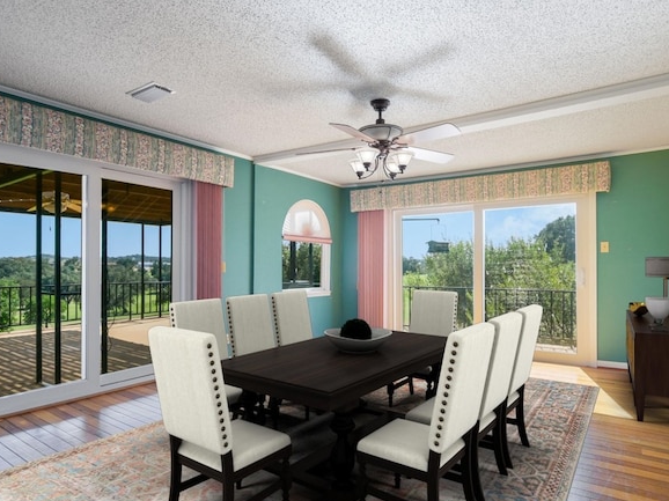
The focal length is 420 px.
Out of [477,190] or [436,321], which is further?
[477,190]

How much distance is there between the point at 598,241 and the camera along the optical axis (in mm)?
4958

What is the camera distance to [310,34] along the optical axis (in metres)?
2.43

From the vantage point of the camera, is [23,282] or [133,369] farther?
[133,369]

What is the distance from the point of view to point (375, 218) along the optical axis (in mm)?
6561

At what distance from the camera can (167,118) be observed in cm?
389

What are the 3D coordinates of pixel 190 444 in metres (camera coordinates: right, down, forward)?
(-0.66, 0.89, 1.92)

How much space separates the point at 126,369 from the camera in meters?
4.20

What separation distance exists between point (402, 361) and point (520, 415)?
3.47 ft

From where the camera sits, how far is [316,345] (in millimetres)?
2948

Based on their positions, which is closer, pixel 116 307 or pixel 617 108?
pixel 617 108

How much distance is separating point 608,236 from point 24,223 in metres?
5.93

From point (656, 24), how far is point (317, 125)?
258 cm

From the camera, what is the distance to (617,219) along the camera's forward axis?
15.9 feet

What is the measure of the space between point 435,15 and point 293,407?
309 cm

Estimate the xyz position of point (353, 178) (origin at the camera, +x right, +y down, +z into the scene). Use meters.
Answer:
(0.29, -1.08, 6.36)

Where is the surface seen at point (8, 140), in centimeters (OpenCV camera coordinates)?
(-244, -82, 319)

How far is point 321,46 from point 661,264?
3466mm

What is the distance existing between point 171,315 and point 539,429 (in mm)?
2784

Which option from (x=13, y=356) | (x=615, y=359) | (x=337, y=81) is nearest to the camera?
(x=337, y=81)

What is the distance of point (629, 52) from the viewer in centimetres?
259

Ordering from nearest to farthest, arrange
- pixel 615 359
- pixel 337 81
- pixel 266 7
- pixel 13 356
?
pixel 266 7 → pixel 337 81 → pixel 13 356 → pixel 615 359

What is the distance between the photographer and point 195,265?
464 cm
